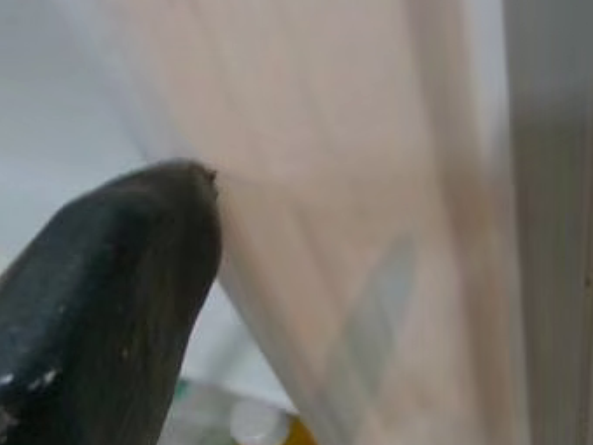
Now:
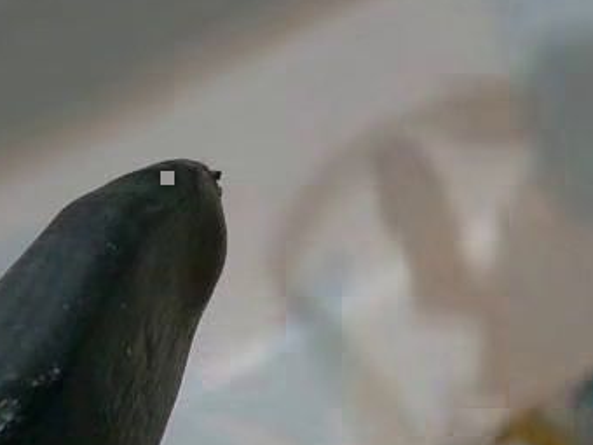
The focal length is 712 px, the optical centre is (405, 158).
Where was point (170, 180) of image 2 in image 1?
on the gripper
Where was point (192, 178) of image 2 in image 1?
on the gripper
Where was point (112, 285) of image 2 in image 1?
on the gripper
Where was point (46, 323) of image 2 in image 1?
on the gripper
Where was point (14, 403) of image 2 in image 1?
on the gripper
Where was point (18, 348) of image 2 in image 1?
on the gripper
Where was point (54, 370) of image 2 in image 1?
on the gripper
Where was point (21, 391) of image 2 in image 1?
on the gripper
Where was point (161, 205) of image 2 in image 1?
on the gripper
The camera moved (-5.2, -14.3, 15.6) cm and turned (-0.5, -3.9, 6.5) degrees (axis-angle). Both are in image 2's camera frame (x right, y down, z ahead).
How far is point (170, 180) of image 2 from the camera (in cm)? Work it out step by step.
In image 1: it moves with the camera, so can't triangulate
Depth ≈ 8.9 cm
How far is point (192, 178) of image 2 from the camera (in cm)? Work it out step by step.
In image 1: it moves with the camera, so can't triangulate
Depth ≈ 9.1 cm
